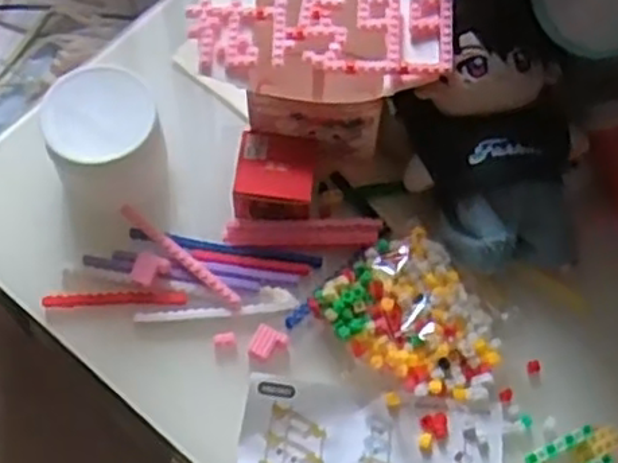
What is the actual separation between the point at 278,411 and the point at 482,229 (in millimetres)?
179

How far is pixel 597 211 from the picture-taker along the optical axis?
1.937 feet

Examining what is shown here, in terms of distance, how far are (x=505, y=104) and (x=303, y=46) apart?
14.0 cm

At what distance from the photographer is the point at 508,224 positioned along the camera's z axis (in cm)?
55.3

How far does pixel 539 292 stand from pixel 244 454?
0.762 feet

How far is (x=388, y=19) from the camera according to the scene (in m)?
0.542

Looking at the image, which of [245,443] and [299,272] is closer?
[245,443]

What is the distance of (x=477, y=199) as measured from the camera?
551 millimetres

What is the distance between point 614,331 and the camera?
57.8 cm

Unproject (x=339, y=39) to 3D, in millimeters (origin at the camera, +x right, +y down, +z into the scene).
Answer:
(20, -124, 536)

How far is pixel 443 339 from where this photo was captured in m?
0.544

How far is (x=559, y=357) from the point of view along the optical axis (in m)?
0.564

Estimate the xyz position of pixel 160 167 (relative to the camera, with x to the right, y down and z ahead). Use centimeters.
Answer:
(-10.5, -4.5, 58.7)

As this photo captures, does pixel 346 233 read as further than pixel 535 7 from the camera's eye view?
Yes

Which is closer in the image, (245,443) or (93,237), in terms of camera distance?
(245,443)

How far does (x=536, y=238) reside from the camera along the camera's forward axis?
1.846 feet

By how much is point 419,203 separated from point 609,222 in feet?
0.453

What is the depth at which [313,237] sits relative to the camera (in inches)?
22.94

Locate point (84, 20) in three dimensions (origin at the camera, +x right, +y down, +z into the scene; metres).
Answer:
(-0.222, -0.208, 0.815)

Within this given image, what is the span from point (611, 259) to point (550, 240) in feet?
0.176

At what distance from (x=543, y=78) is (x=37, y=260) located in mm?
371
